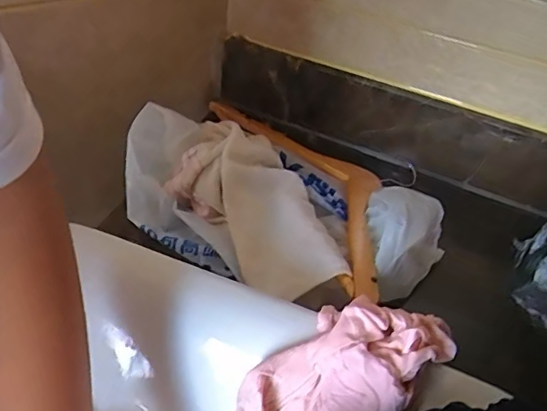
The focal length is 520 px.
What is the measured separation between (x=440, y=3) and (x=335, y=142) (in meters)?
0.220

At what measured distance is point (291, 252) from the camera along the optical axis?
494 millimetres

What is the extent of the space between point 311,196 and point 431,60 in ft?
0.804

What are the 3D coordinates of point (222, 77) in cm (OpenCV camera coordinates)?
(-7.8, -19.5, 78.5)

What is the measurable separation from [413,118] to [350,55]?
0.195 m

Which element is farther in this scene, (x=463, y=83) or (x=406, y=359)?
(x=463, y=83)

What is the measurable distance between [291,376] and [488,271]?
0.433 metres

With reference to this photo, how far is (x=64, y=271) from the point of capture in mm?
298

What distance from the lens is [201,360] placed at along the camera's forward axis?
40.7 centimetres

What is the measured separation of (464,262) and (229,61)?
437 millimetres

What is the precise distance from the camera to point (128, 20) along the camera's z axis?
647mm

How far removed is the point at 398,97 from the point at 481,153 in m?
0.125

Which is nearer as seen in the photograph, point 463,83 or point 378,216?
point 378,216

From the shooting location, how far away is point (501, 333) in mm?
720

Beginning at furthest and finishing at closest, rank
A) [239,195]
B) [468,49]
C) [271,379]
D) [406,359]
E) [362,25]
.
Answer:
[362,25]
[468,49]
[239,195]
[271,379]
[406,359]

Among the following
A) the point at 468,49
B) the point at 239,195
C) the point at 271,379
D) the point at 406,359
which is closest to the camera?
the point at 406,359

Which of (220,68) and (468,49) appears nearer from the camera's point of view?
(468,49)

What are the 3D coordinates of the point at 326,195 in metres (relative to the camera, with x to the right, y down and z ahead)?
(0.062, -0.012, 0.605)

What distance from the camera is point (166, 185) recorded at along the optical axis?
0.592 m

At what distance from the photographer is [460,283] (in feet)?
2.315

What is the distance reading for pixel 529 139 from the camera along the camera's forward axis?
0.622 meters

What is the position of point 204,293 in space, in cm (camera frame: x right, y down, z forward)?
(-5.5, 7.0, 40.9)

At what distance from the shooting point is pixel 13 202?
10.75 inches
